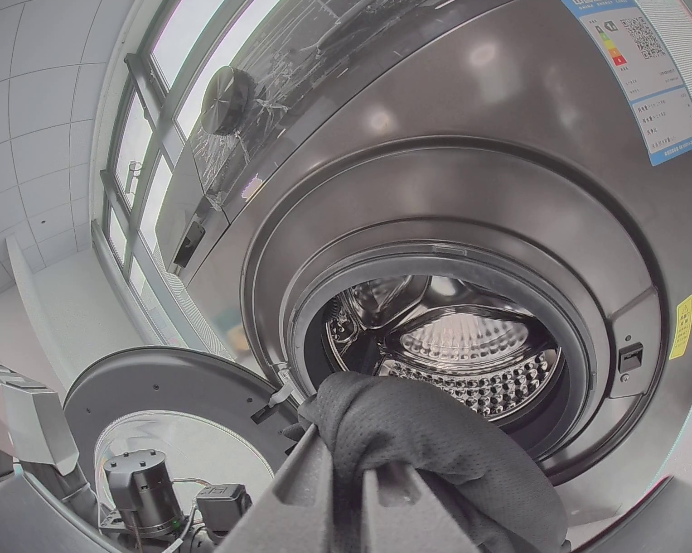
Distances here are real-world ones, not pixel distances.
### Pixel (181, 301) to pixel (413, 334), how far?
~2486mm

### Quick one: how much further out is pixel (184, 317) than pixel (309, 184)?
~2031mm

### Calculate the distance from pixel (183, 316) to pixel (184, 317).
~16mm

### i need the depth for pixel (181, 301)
~2149mm

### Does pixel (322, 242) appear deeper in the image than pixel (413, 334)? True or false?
false

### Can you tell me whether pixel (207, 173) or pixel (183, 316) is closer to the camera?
pixel (207, 173)

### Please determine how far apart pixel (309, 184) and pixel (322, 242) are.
~49mm

